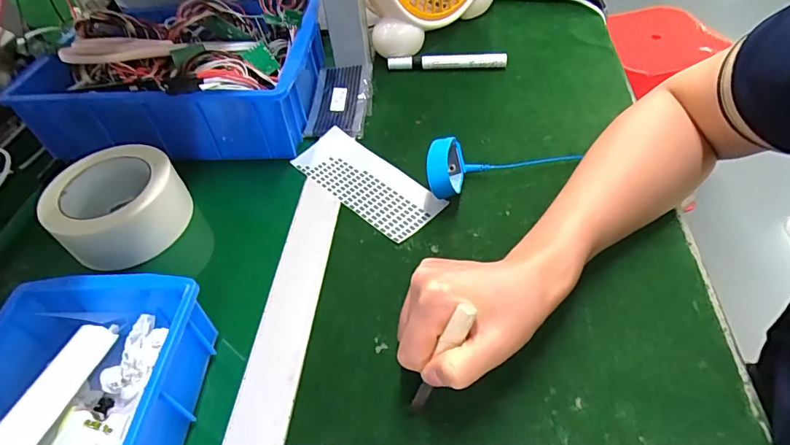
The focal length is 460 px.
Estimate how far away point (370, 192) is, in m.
0.447
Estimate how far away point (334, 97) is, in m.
0.517
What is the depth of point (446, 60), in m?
0.561
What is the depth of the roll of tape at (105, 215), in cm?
42.5
